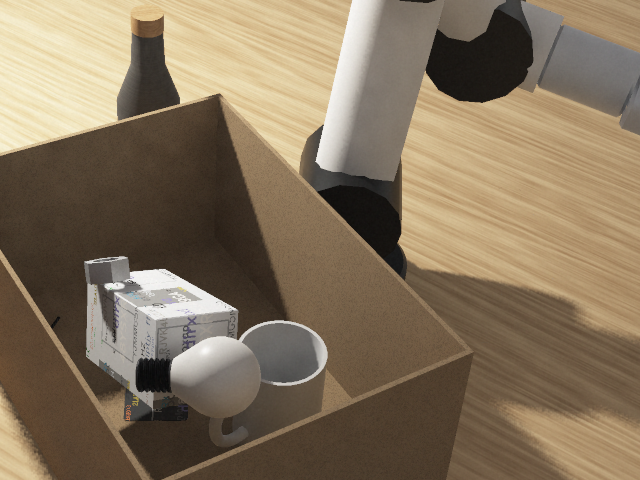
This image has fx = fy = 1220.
Operator: How far from the camera would you say the box at (151, 325) is, in mm? A rough figure will do.
Robot: 900 mm from the camera.
Operator: Hey, which is nearer the camera, the bulb at (205, 376) or the mug at (279, 363)?
Robot: The bulb, it seems.
Operator: camera to the surface at (38, 29) distance pls
(Unit: mm) A rough figure will do.
Robot: Somewhere near 1508 mm.
Operator: From the camera's point of view, is the nut at (107, 270) or the surface at (442, 159) farther away?
Robot: The surface at (442, 159).
Operator: So how far is the bulb at (205, 376) from the surface at (38, 29), in mm? A rough figure will do.
Robot: My estimate is 789 mm.
Operator: What's the distance from my viewpoint to the surface at (192, 270), in mm? A rough figure will do.
Robot: I'd say 1178 mm.
